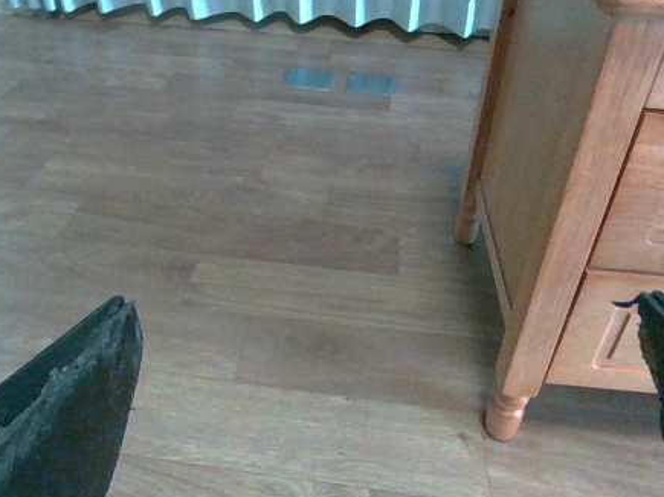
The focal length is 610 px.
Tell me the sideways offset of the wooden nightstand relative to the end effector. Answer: Right 22.7 cm
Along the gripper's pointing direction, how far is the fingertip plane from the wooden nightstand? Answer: Approx. 32.7 cm
